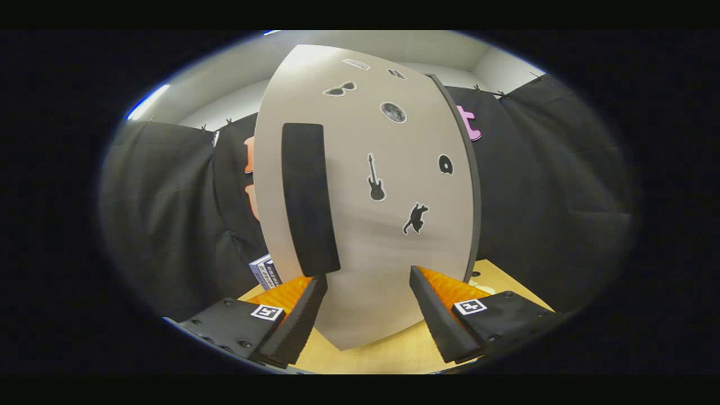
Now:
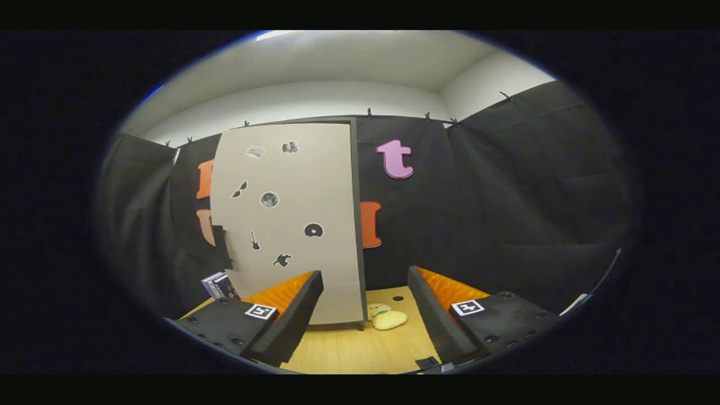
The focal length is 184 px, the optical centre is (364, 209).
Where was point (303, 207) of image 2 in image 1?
[431, 131]
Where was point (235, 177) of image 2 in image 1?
[311, 93]
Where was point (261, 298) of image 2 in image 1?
on the gripper
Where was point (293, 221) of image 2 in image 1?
[426, 149]
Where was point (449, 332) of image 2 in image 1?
on the gripper
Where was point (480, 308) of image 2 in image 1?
on the gripper
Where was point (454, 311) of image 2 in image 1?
on the gripper
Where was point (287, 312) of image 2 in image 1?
on the gripper
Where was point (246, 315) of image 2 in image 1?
on the gripper
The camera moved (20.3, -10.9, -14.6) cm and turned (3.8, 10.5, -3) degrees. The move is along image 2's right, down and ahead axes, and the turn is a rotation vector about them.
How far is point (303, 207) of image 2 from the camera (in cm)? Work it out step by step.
In image 1: (431, 131)
Lens distortion: too large to triangulate
Depth ≈ 40.5 cm
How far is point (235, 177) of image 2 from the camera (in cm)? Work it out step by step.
In image 1: (311, 93)
Lens distortion: too large to triangulate
Depth ≈ 36.5 cm
